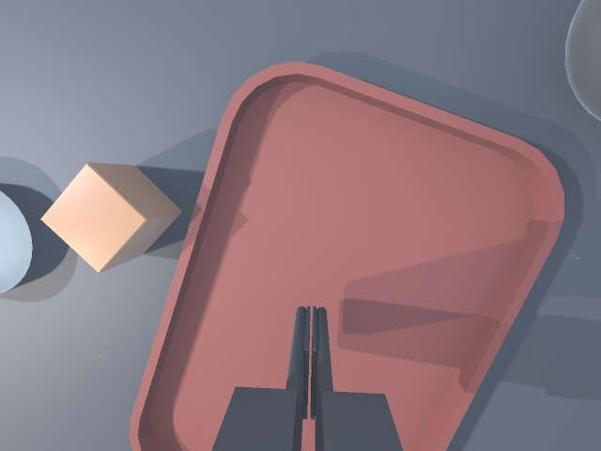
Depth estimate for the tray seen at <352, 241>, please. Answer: The camera is 0.128 m from the tray seen at <352, 241>.
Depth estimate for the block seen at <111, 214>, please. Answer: The camera is 0.107 m from the block seen at <111, 214>.
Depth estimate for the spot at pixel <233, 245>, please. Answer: The camera is 0.132 m from the spot at pixel <233, 245>.
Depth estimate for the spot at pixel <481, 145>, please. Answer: The camera is 0.118 m from the spot at pixel <481, 145>.
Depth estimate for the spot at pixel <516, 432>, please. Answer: The camera is 0.140 m from the spot at pixel <516, 432>.
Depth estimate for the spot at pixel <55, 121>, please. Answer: The camera is 0.131 m from the spot at pixel <55, 121>.
